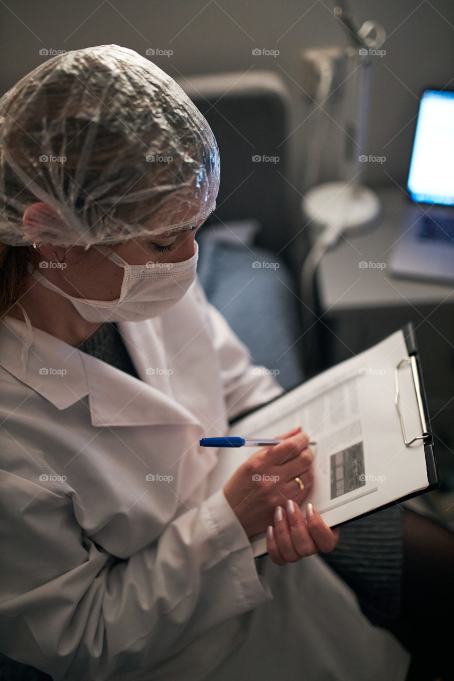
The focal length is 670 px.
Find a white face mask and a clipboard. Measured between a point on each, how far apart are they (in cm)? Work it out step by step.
White face mask: at (135, 290), depth ≈ 72.1 cm
Clipboard: at (404, 426), depth ≈ 72.7 cm
Difference in the image plane ≈ 32.5 cm
Depth difference = 72.7 − 72.1 = 0.6 cm
Straight-line distance = √(difference in the image plane² + depth difference²) = √(32.5² + 0.6²) = 32.5 cm
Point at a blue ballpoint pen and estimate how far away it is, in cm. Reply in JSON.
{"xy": [239, 441], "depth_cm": 77.3}
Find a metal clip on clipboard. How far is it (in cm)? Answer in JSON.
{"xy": [419, 400], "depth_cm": 73.8}
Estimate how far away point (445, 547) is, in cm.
87.1
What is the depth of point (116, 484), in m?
0.758
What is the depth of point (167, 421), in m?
0.827
